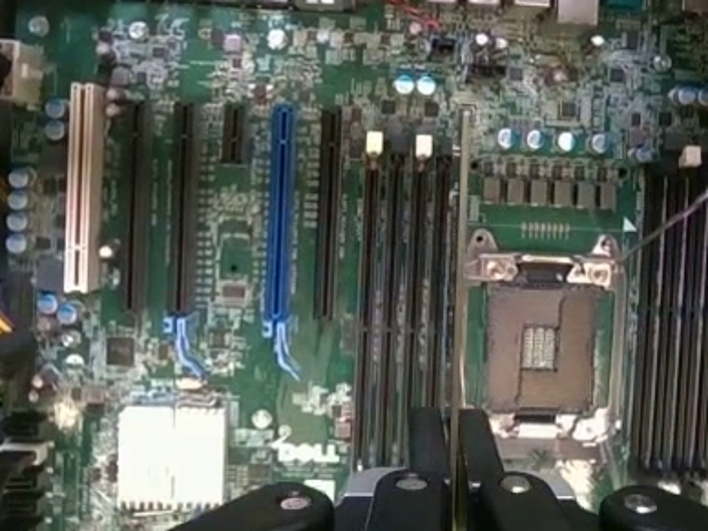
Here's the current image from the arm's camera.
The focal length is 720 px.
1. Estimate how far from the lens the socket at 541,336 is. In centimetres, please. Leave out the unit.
31.6
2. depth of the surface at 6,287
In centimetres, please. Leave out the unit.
28.9
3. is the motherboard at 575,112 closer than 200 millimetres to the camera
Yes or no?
No.
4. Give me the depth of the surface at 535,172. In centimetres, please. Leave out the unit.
31.0
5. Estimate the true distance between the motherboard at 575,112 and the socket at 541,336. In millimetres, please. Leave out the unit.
100
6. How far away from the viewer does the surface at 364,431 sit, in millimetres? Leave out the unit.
319
